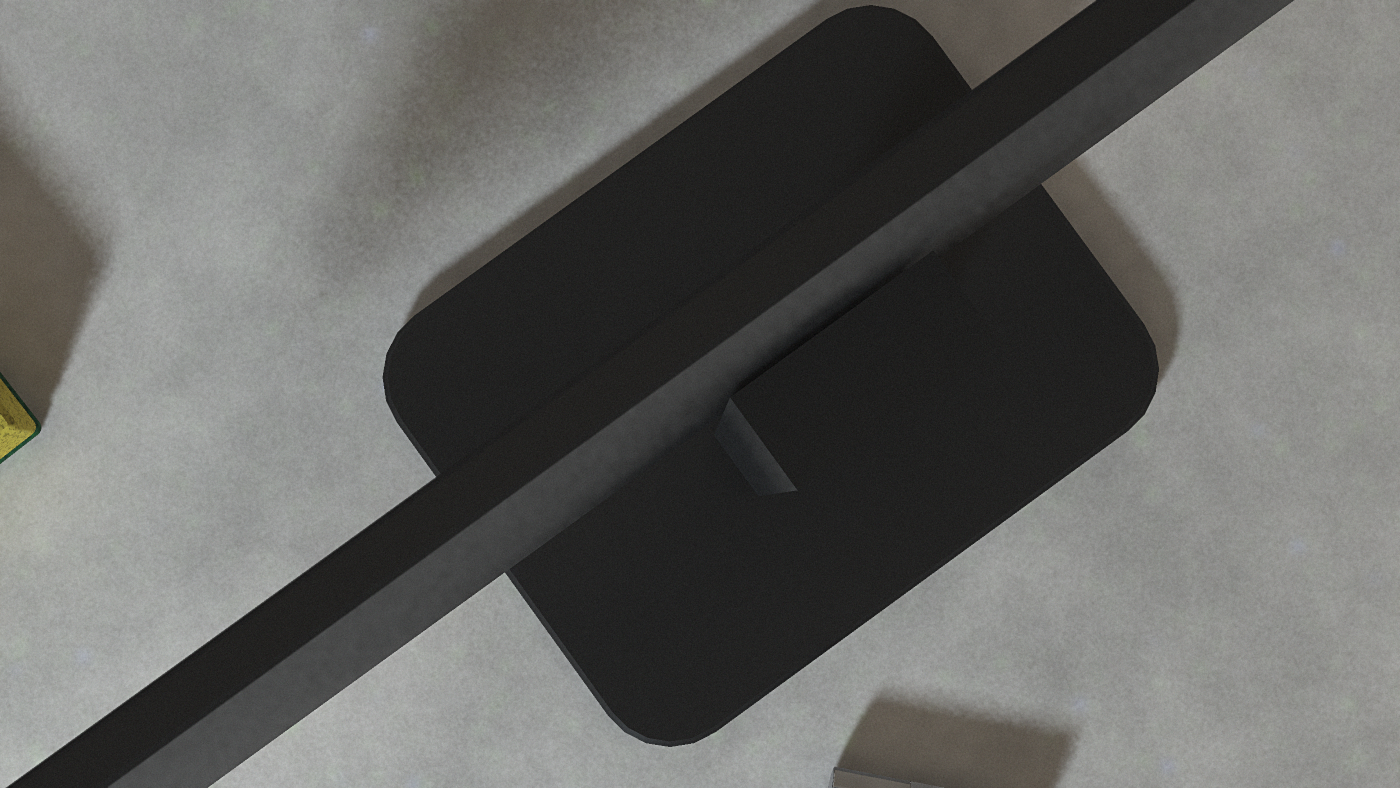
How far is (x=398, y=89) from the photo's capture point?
809 millimetres

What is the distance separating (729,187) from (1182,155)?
0.154 metres

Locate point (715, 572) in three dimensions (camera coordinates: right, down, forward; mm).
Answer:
(5, 59, 793)

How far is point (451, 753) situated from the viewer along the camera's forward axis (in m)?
0.799

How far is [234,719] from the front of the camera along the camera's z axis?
0.391 meters

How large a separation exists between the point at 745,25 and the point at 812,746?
0.243 metres

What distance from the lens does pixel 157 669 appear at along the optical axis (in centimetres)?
80.0

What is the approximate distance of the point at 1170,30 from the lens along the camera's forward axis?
0.361m

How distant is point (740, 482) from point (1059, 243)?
132 mm

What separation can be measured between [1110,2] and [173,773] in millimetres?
216

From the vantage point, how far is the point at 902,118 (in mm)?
800

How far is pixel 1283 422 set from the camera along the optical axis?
2.645 ft

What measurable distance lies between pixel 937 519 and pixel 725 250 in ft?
0.372

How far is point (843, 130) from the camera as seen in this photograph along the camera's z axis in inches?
31.49

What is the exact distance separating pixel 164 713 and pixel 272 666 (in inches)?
0.61

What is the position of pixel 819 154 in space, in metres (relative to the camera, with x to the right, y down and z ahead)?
(0.040, -0.080, 0.799)

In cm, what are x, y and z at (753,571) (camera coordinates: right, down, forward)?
(1.8, 5.8, 79.3)

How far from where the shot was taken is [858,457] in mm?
795
